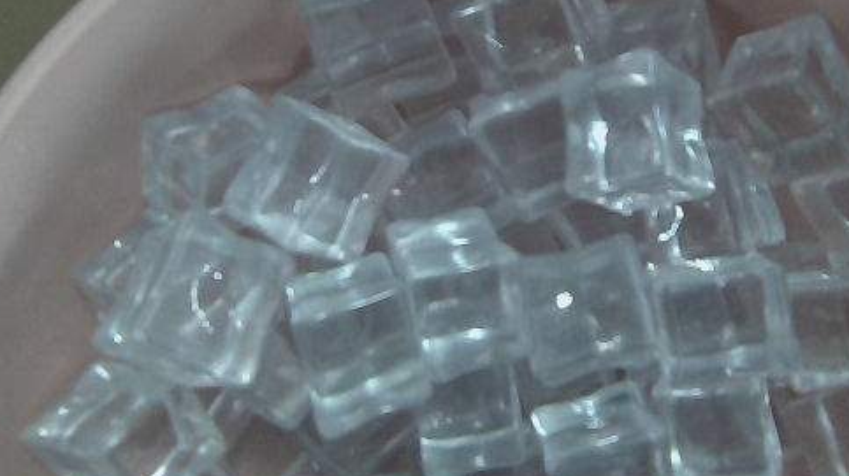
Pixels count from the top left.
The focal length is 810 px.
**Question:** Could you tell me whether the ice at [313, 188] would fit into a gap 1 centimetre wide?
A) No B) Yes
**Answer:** A) No

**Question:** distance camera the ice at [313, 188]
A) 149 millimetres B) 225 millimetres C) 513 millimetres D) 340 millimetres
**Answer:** A) 149 millimetres

